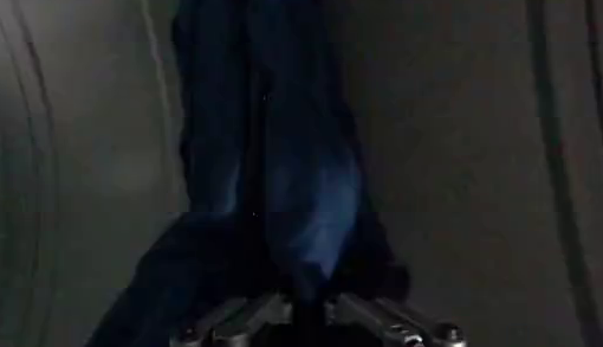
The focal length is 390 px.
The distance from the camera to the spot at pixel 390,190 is 192 millimetres.
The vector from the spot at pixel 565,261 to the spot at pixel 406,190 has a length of 72 millimetres.
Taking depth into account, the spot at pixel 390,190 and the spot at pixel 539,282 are 75 millimetres apart.
